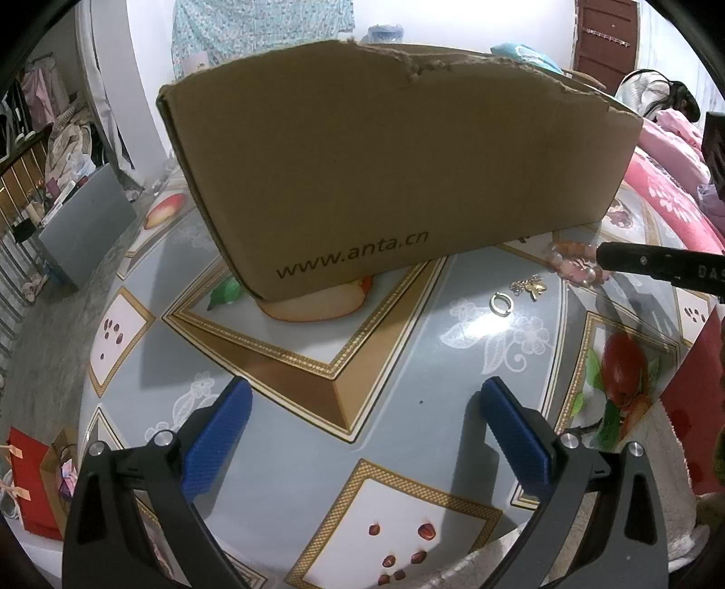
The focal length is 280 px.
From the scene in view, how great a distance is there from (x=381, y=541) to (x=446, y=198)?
143 mm

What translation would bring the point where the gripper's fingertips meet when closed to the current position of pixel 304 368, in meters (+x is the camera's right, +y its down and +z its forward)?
(-0.025, -0.007, -0.014)

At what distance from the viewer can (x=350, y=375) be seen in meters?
0.114

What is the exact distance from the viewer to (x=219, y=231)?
9.5 centimetres

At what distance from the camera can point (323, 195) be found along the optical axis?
0.316 ft

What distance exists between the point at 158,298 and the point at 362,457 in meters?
0.153

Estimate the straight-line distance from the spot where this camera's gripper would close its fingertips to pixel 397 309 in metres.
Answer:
0.037

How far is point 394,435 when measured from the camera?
98mm

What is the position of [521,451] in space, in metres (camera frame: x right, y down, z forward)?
(0.050, 0.046, 0.069)

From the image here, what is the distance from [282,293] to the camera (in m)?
0.132

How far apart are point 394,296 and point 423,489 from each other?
3.50 inches

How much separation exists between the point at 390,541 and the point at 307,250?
12.2cm

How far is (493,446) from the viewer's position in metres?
0.092

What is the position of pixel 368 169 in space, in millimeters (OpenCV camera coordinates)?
(2, -49, 92)

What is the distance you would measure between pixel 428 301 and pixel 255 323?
86 mm

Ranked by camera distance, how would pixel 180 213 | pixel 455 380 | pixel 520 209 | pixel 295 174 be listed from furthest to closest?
pixel 180 213 → pixel 520 209 → pixel 455 380 → pixel 295 174

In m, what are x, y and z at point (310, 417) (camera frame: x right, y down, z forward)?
(-0.021, 0.045, 0.103)

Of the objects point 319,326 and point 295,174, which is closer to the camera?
point 295,174

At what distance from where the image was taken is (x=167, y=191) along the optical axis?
0.764ft

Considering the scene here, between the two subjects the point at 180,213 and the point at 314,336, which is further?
the point at 180,213

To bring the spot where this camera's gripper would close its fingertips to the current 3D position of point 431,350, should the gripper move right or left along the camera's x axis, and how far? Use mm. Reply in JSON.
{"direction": "right", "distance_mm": 30}

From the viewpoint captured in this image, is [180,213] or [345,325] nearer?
[345,325]

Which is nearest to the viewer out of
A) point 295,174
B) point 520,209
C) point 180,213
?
point 295,174

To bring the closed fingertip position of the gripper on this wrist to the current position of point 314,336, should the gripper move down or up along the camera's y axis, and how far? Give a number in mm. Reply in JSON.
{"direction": "up", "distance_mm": 21}

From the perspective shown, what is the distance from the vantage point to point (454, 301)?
0.434 feet

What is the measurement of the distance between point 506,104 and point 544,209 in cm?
8.6

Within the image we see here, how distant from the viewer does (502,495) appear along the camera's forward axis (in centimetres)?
8.0
